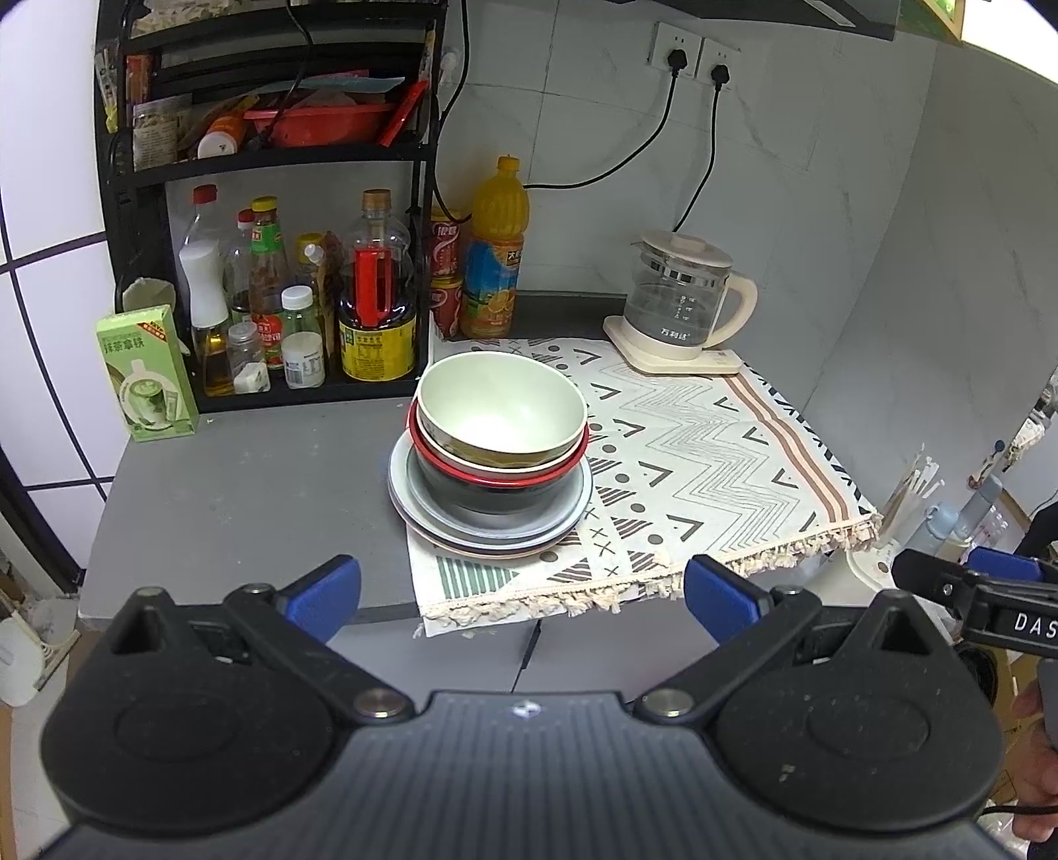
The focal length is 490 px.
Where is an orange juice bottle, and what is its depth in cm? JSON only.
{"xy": [501, 201], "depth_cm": 63.4}
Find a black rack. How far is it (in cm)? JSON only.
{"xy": [240, 73], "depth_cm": 42.6}
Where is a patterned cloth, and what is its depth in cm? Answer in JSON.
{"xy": [699, 464], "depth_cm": 62.3}
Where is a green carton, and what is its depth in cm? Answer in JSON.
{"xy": [137, 341], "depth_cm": 42.0}
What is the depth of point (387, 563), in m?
0.451
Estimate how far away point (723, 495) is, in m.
0.585
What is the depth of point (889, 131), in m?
0.750
